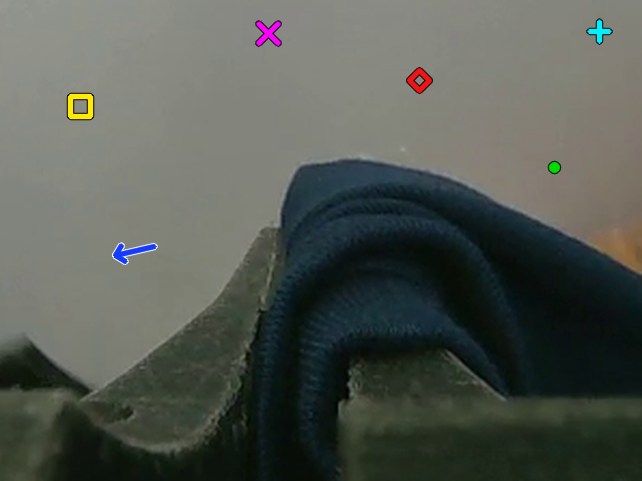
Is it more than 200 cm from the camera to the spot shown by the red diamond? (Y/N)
N.

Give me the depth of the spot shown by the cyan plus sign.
67.9 cm.

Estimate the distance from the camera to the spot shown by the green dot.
75.3 cm.

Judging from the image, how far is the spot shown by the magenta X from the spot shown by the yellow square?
15.1 cm.

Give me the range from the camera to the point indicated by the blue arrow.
72.2 cm.

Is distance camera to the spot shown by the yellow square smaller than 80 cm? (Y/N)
Y.

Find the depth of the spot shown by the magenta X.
62.8 cm.

